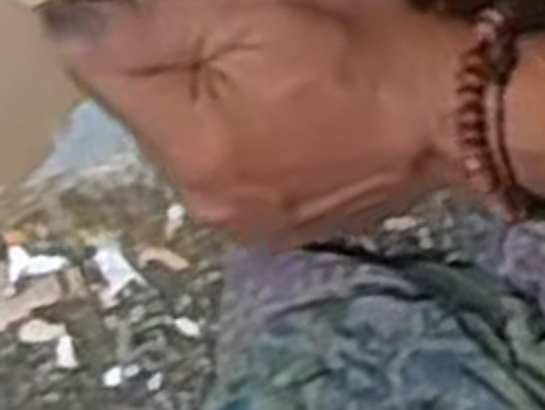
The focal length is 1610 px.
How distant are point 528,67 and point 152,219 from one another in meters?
0.23

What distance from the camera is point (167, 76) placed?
1.567 feet

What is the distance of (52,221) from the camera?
65.9 cm

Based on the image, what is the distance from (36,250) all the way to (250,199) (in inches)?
7.52

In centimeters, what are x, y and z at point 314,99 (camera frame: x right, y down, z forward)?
(1.2, -3.1, 47.5)

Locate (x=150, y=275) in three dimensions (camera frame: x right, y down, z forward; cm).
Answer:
(-4.8, 2.8, 65.2)

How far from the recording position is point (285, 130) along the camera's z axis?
0.48 m

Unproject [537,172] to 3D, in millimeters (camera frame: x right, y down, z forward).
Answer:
(77, -9, 463)

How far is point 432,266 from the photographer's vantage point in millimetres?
625

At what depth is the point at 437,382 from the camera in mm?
580

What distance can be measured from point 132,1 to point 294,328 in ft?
0.56

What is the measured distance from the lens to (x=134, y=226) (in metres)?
0.66

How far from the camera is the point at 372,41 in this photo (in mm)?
480

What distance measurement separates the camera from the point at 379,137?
48.5cm

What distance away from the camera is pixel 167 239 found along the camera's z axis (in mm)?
653
